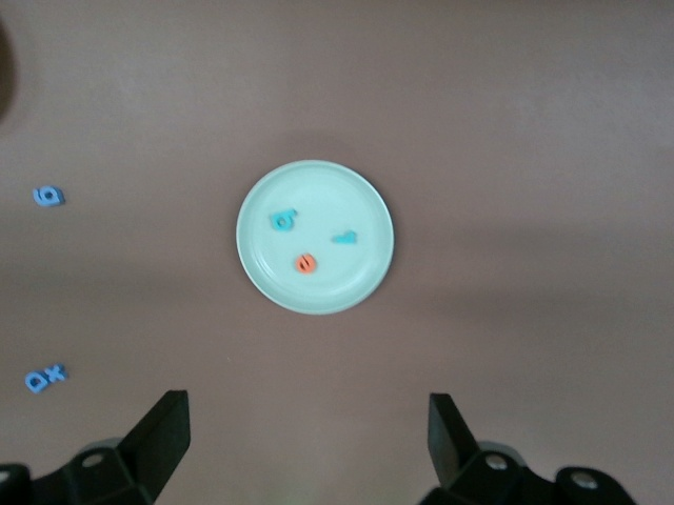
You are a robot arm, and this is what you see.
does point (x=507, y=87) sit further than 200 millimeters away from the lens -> yes
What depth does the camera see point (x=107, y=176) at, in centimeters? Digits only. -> 53.3
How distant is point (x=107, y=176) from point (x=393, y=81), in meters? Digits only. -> 0.387
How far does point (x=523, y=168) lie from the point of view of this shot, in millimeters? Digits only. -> 509
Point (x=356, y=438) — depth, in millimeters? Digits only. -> 614
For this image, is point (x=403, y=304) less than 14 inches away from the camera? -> no
